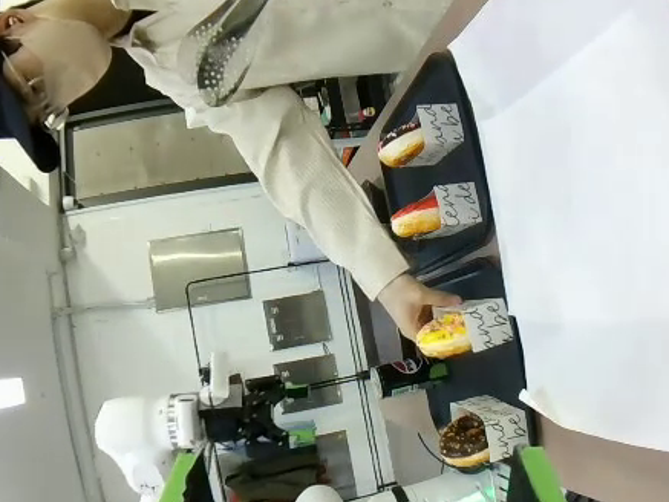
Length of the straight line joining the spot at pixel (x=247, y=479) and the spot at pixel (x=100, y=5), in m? 4.449
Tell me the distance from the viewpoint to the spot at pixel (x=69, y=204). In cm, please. 454.1
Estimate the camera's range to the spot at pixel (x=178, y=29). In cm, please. 68.7
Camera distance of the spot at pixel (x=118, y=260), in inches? 180.4
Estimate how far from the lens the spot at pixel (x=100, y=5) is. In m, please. 0.642
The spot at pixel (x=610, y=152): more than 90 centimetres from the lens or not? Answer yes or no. no
